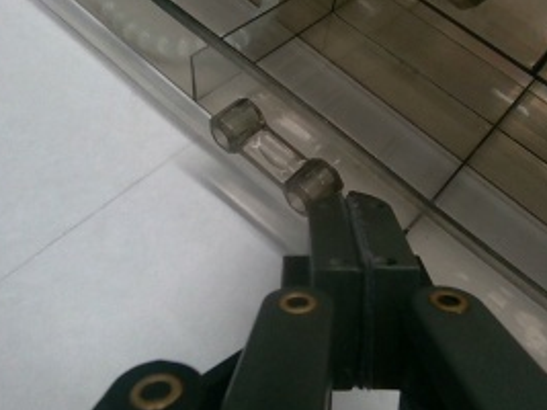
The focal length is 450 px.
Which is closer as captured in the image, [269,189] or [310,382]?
[310,382]

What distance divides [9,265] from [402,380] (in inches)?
3.68

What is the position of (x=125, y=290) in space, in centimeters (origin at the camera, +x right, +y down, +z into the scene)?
(-3.5, 2.0, 10.9)

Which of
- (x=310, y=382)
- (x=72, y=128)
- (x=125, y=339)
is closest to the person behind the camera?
(x=310, y=382)

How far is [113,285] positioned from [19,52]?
0.279 feet

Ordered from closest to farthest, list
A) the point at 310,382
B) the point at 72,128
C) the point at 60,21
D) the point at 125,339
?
the point at 310,382, the point at 125,339, the point at 72,128, the point at 60,21

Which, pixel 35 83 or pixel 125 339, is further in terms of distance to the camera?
pixel 35 83

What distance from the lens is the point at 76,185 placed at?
0.122 metres

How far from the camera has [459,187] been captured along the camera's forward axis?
0.133 m

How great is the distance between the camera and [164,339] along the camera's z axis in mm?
104

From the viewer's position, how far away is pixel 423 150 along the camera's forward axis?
0.458 feet

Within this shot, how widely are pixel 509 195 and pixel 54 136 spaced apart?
0.135 metres

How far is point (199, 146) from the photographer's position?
0.431 ft

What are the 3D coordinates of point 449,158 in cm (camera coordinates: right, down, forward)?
(5.6, -1.5, 13.8)

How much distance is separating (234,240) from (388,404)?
54 millimetres

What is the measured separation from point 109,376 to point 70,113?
0.249 ft

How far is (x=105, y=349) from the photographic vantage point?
102 mm

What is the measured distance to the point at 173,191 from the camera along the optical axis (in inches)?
4.86

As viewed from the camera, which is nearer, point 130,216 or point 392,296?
point 392,296

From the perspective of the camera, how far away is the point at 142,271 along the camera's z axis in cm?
11.2

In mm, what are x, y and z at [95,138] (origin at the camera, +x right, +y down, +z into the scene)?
(-50, -19, 130)

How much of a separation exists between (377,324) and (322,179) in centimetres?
3.8

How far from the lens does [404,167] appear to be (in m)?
0.136
